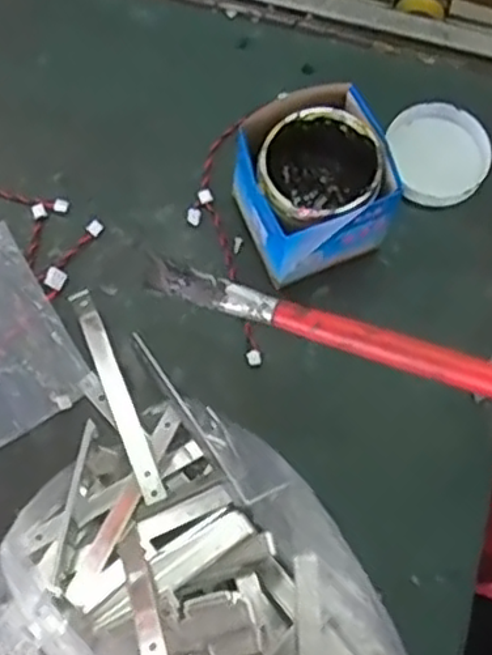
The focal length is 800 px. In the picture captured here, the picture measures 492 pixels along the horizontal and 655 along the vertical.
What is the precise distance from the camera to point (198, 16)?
0.709 meters

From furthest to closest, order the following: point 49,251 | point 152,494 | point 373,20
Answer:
point 373,20
point 49,251
point 152,494

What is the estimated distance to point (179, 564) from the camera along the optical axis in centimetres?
52.1

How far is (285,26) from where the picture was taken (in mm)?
716

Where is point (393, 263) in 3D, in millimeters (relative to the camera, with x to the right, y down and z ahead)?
(119, -52, 643)

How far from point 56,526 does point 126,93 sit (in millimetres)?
359

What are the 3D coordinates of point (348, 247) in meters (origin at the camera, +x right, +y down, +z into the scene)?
(0.076, -0.059, 0.587)

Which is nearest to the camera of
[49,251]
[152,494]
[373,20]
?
[152,494]

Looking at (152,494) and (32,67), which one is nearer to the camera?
(152,494)

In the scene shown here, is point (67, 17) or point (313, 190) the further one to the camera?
point (67, 17)

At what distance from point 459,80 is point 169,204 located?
27.2cm

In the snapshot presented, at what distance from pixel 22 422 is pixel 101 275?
128 mm

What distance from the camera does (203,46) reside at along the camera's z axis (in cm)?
69.6

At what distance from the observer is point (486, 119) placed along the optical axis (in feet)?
2.172

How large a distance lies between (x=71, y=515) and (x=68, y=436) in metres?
0.066

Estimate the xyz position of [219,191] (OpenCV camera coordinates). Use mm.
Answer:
(-22, -111, 656)

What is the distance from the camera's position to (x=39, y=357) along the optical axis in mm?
604

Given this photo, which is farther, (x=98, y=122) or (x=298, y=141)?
(x=98, y=122)

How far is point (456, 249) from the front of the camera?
0.640 m

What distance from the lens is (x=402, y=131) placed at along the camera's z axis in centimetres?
66.8

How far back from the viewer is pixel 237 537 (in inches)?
20.59

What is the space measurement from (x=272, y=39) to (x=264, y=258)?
0.215 meters

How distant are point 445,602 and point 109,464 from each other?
0.249 m
